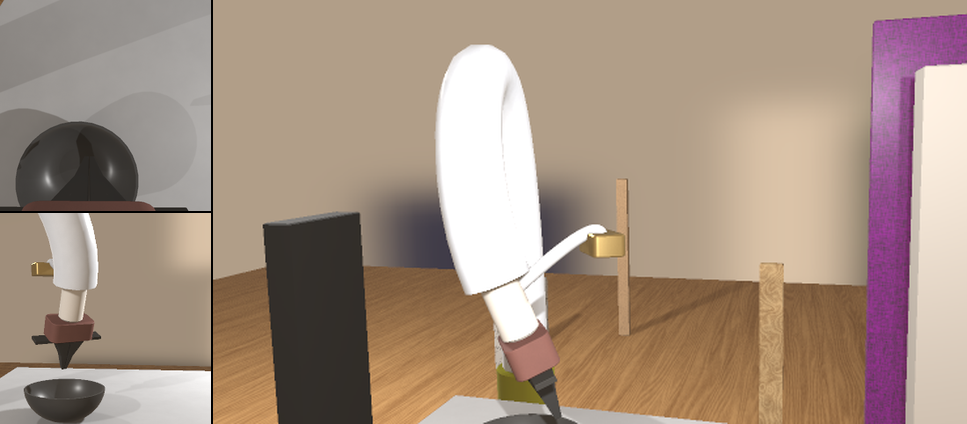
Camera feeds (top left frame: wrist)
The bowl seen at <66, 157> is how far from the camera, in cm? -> ~23.3cm
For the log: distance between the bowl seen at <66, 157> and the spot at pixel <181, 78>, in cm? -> ~19.5cm
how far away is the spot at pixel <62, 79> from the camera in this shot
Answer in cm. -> ~23.5cm
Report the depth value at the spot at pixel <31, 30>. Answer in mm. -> ~230mm
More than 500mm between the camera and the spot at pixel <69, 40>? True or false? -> False
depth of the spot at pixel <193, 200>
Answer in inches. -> ~10.3in
